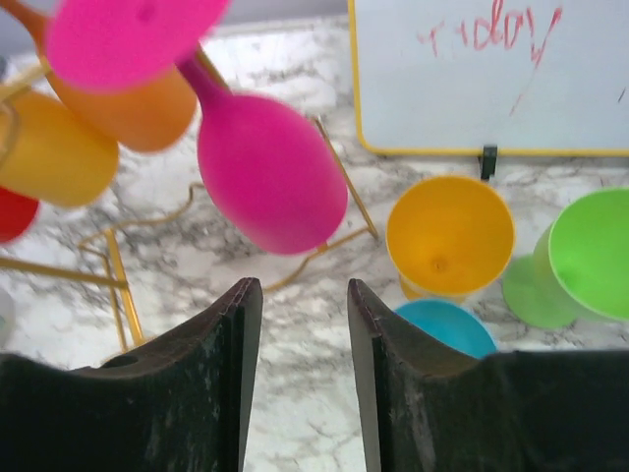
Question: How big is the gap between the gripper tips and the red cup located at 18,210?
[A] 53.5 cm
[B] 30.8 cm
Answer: B

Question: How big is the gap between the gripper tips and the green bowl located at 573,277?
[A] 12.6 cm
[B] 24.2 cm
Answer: B

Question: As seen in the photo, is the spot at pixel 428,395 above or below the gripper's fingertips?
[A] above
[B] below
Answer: B

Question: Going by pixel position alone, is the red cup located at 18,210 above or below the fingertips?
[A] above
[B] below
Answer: A

